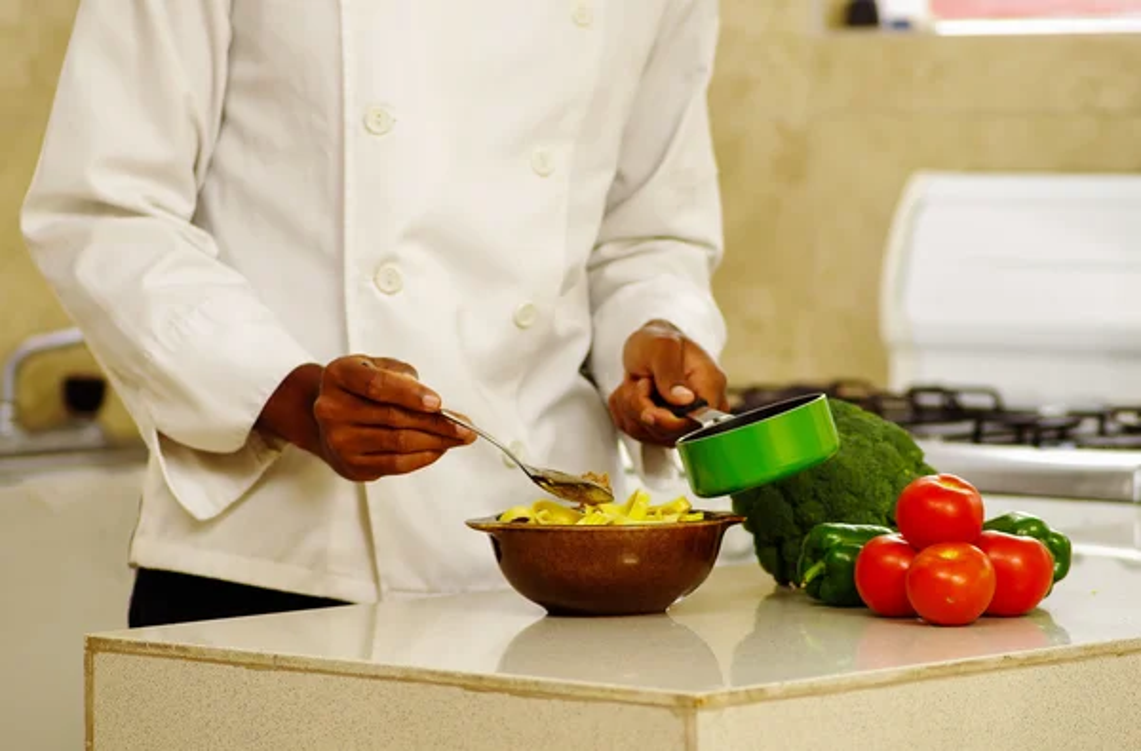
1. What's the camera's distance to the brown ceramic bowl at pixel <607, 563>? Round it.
1.8 m.
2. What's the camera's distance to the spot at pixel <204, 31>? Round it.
2.0 m.
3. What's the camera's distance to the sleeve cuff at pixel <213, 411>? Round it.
2.0 m.
